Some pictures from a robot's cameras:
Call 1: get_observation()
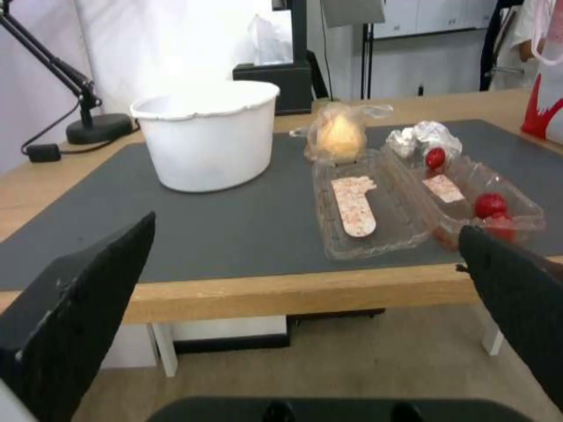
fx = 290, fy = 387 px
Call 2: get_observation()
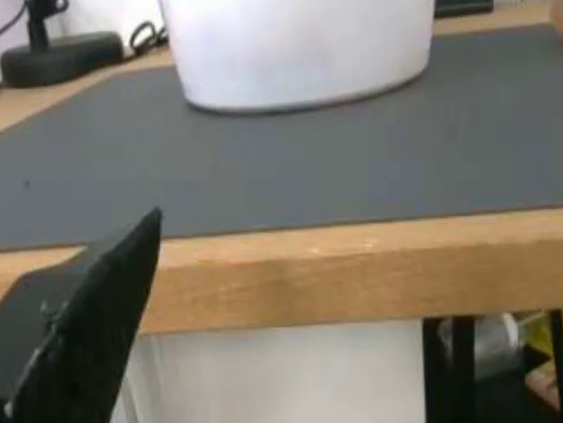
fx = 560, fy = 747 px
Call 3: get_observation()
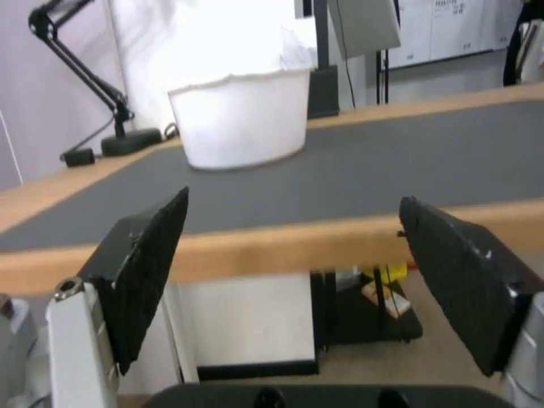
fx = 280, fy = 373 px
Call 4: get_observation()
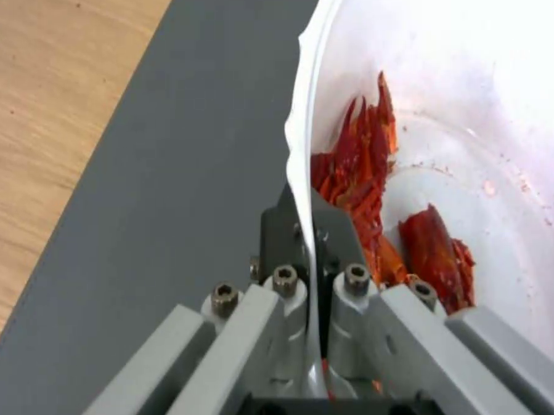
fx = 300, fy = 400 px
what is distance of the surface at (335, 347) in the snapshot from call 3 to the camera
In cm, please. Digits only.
118
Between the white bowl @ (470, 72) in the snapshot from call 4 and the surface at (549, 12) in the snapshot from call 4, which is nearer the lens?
surface at (549, 12) in the snapshot from call 4
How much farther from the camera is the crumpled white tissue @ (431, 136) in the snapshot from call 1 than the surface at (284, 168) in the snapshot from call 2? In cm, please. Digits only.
17
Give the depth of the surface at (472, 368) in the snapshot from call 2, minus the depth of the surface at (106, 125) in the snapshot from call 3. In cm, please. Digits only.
30
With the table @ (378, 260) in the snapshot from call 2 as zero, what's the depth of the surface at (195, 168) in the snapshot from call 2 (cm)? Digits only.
11
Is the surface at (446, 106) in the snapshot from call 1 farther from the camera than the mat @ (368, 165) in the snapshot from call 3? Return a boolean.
true
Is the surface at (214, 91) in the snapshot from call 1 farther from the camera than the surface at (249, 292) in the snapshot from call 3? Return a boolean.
false
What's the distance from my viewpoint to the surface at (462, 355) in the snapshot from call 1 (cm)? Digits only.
113
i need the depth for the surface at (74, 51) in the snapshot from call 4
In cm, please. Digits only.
24
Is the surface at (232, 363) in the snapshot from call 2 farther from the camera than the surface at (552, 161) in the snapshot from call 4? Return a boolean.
true
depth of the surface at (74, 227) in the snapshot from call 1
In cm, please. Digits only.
38
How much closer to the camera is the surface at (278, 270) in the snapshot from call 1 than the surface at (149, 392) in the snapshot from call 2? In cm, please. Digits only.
77
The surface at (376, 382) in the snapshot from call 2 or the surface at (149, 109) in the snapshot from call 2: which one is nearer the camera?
surface at (149, 109) in the snapshot from call 2
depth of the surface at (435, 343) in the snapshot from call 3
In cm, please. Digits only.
113
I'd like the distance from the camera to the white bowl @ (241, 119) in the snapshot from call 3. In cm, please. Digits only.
37
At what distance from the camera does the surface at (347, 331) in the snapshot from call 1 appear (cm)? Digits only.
126
